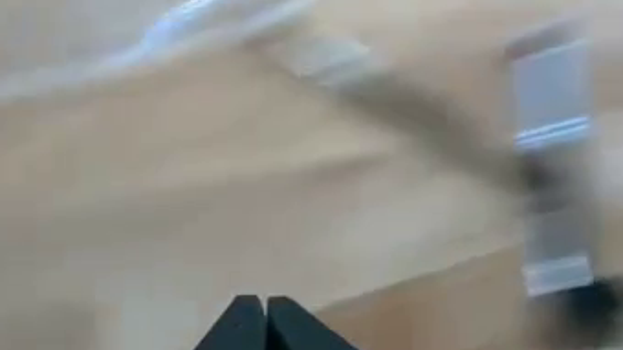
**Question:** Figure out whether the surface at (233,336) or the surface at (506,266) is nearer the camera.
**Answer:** The surface at (233,336).

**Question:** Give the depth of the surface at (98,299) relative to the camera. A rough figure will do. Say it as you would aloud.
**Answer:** Fourteen centimetres.

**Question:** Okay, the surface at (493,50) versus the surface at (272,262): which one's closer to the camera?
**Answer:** The surface at (272,262).

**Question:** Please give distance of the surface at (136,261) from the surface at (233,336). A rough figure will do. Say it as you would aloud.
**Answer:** Eight centimetres.

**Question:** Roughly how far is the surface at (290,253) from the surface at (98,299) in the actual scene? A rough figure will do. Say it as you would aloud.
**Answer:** Six centimetres.

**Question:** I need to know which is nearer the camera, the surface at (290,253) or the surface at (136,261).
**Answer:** The surface at (136,261).

